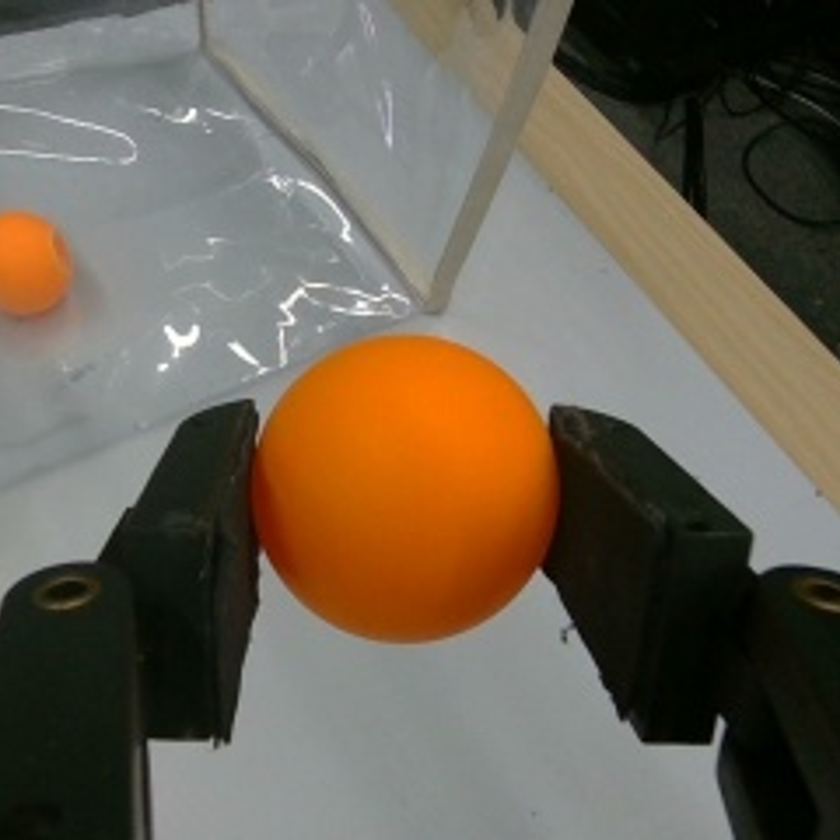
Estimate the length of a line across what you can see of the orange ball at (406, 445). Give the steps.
Physical size ≈ 3.6 cm
Edge pixels: (406, 337), (406, 638)
Apparent size = 638 - 337 = 301 px
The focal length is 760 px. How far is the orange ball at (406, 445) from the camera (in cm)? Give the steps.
Distance = focal length * physical size / apparent size = 760 * 3.6 / 301 = 9.1 cm
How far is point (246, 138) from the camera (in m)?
0.388
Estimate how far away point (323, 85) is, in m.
0.411
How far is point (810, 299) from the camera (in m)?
1.338
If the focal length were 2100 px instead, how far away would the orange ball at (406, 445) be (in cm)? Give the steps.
Distance = focal length * physical size / apparent size = 2100 * 3.6 / 301 = 25.1 cm
